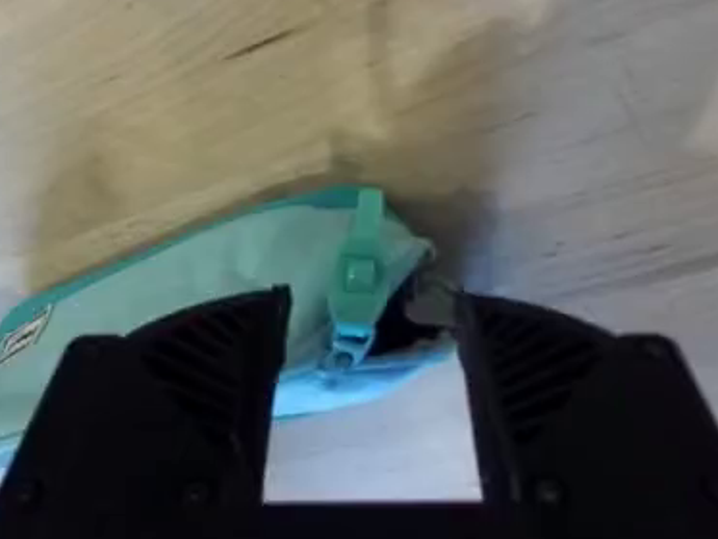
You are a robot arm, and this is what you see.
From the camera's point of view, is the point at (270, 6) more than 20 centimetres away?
yep
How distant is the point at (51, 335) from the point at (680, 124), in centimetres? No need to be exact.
25 centimetres
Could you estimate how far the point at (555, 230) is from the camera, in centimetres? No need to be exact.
27 centimetres
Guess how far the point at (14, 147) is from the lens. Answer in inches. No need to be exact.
13 inches
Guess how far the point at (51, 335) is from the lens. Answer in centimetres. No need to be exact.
29 centimetres
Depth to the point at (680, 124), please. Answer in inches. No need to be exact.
9 inches
